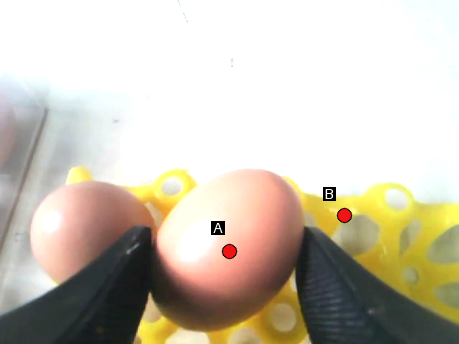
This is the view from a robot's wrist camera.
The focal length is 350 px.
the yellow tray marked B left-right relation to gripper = right
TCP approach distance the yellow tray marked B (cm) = 5.2
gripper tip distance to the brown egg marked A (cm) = 2.6
